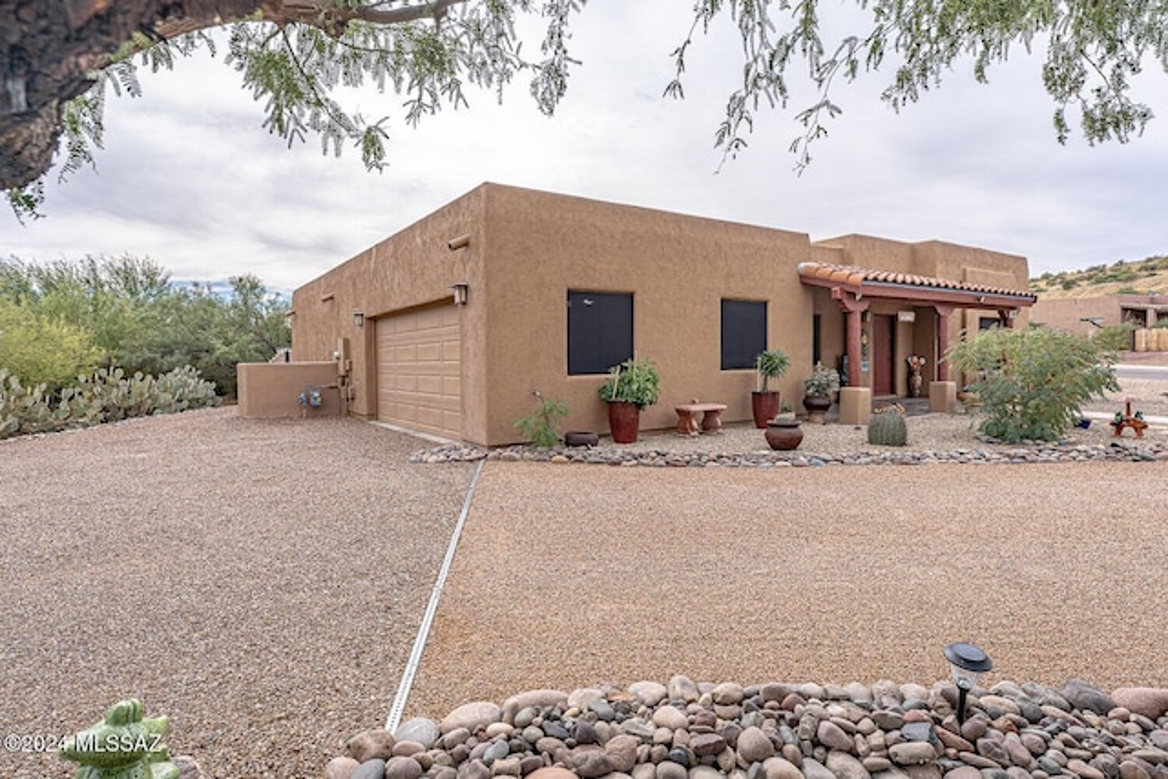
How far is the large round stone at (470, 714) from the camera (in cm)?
230.9
